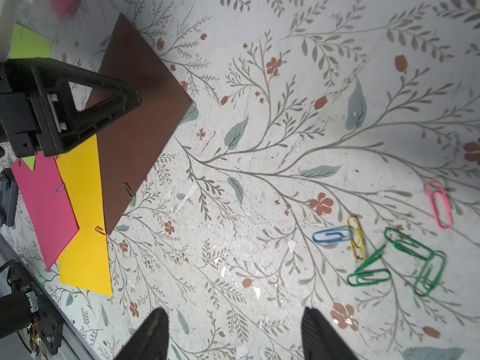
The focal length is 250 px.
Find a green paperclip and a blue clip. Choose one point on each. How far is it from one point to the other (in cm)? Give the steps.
Green paperclip: pixel (373, 276), depth ≈ 16.6 cm
Blue clip: pixel (334, 235), depth ≈ 17.8 cm
Difference across the image ≈ 3.2 cm
Depth difference = 17.8 - 16.6 = 1.2 cm
Total distance = sqrt(difference across the image^2 + depth difference^2) = sqrt(3.2^2 + 1.2^2) = 3.4 cm
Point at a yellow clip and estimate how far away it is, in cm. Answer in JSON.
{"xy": [358, 249], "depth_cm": 17.0}
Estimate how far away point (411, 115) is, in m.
0.15
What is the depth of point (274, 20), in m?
0.19
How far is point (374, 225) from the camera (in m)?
0.16
